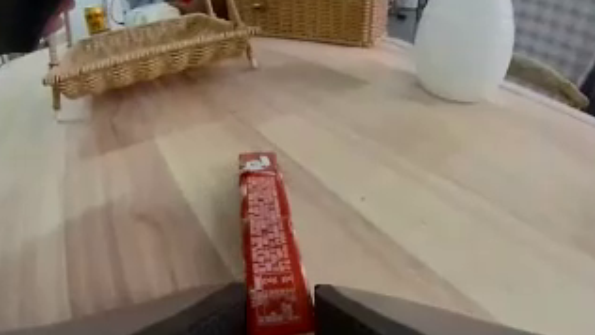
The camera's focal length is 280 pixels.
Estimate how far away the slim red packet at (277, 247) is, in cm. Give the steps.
Actual span ≈ 2.3 cm
Opposite edges: (244, 250), (298, 246)
Apparent span = sqrt((298 - 244)^2 + (250 - 246)^2) = 54 px
Distance from the camera = focal length * actual span / apparent span = 280 * 2.3 / 54 = 11.9 cm
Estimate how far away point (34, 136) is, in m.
0.243
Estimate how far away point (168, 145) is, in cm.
21.7
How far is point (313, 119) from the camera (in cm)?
24.4
